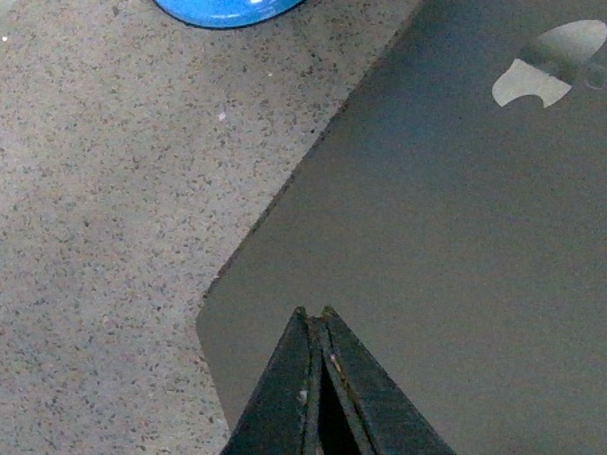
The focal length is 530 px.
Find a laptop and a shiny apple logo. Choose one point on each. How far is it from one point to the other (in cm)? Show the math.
Laptop: at (486, 214), depth ≈ 21.7 cm
Shiny apple logo: at (550, 63), depth ≈ 22.3 cm
Difference across the image ≈ 7.0 cm
Depth difference = 22.3 − 21.7 = 0.6 cm
Straight-line distance = √(difference across the image² + depth difference²) = √(7.0² + 0.6²) = 7.0 cm
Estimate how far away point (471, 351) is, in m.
0.208
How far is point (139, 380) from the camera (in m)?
0.263
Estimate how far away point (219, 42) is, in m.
0.289
